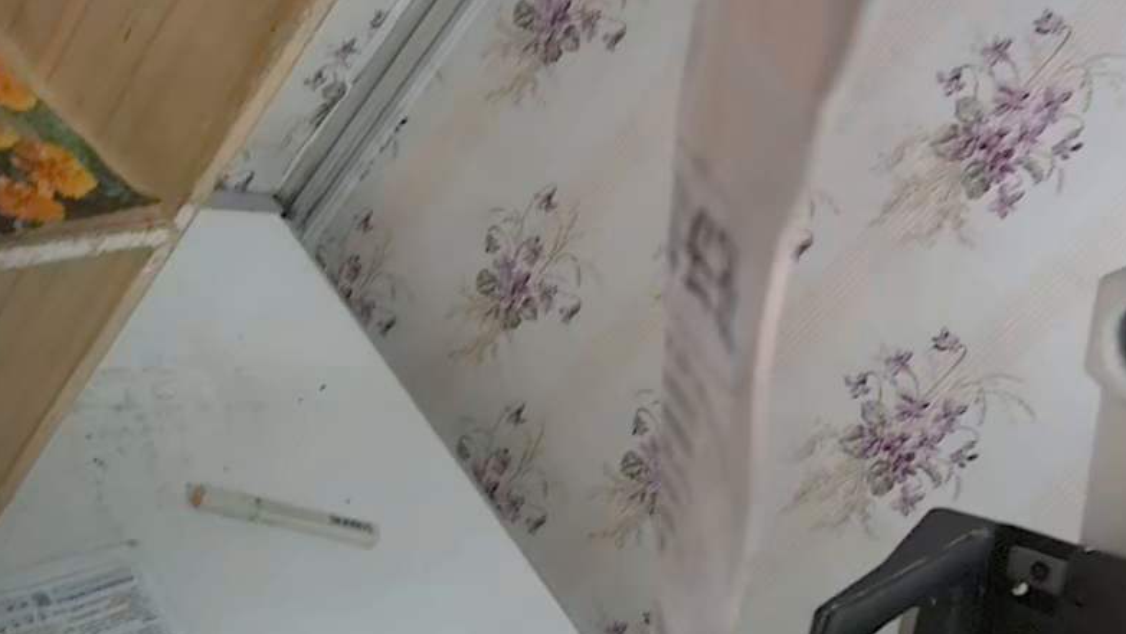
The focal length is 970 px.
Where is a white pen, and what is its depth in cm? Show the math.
Pixel: (209, 499)
Edge pixels: (187, 493), (377, 536)
Apparent span = √((377 − 187)² + (536 − 493)²) = 195 px
Physical span ≈ 12.6 cm
Distance = focal length × physical span / apparent span = 970 × 12.6 / 195 = 62.7 cm
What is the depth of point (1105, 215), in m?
0.726
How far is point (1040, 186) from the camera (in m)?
0.740
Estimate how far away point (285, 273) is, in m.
0.828
